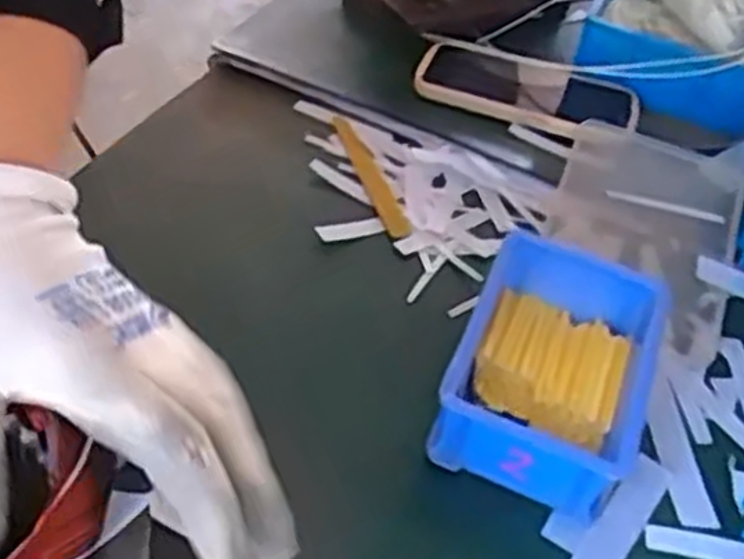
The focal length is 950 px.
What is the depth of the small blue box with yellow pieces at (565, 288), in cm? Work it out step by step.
Endpoints: (601, 257), (512, 490)
Actual span ≈ 13.8 cm
Apparent span = sqrt((601 - 512)^2 + (490 - 257)^2) = 249 px
Distance = focal length * actual span / apparent span = 950 * 13.8 / 249 = 52.7 cm
